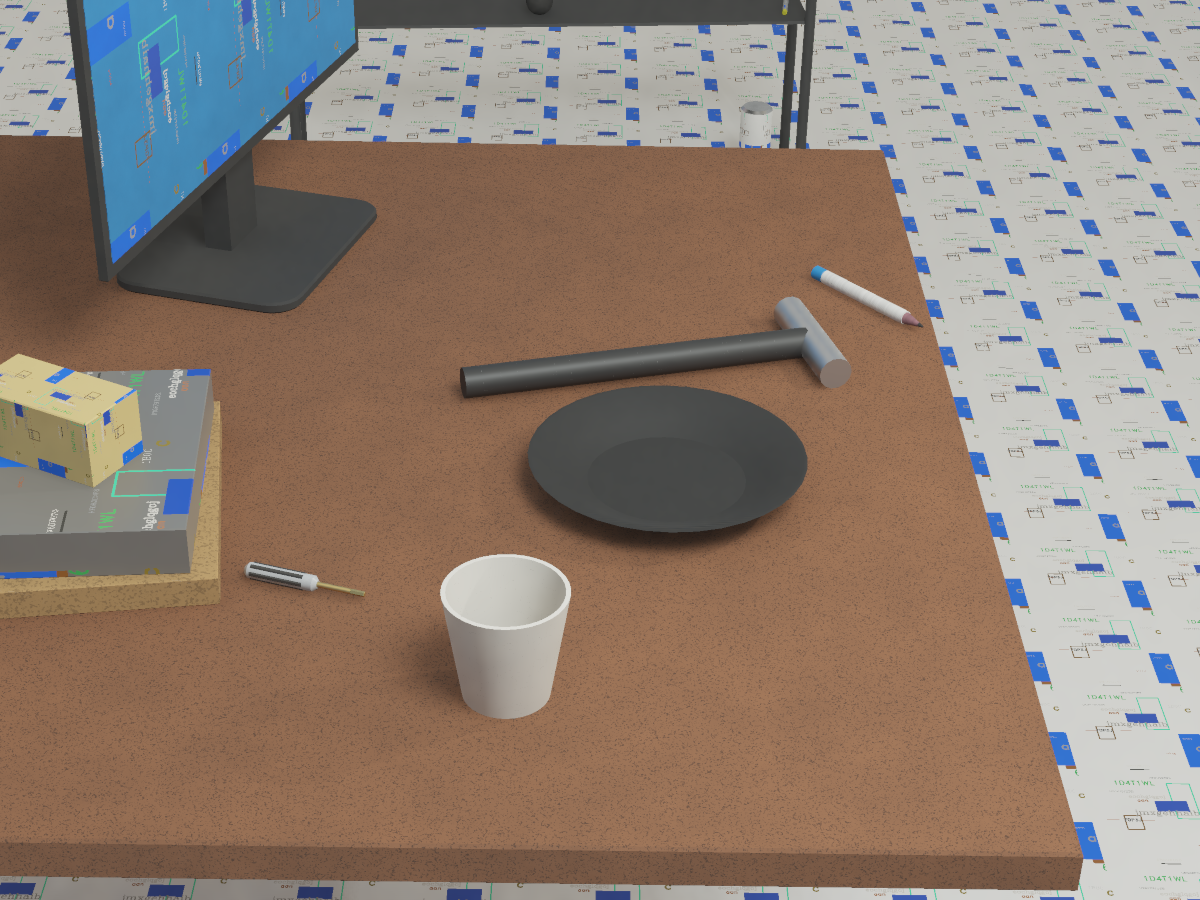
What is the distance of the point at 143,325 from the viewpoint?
1.766 meters

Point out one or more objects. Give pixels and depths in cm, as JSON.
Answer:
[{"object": "monitor", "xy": [197, 137], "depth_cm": 173.8}, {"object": "plate", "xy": [667, 458], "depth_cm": 159.4}]

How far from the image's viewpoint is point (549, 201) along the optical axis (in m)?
1.989

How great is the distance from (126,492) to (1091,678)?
138.6cm

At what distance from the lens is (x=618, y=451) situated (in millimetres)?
1601

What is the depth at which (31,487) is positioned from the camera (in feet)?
4.735

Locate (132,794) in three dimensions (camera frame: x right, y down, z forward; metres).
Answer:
(-0.278, 0.205, 1.265)

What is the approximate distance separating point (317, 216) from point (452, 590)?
689mm

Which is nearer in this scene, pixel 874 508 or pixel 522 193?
pixel 874 508

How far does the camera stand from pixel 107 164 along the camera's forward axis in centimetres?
159.5

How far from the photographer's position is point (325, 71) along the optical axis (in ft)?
6.502

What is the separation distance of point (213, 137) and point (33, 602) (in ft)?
1.680

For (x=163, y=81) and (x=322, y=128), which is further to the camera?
(x=322, y=128)

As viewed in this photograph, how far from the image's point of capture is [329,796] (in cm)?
126.6

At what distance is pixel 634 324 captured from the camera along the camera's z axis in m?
1.783

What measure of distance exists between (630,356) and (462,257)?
0.866 feet

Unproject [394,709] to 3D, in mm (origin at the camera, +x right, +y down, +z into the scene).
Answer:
(-129, 163, 1338)

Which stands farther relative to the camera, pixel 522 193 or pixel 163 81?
pixel 522 193
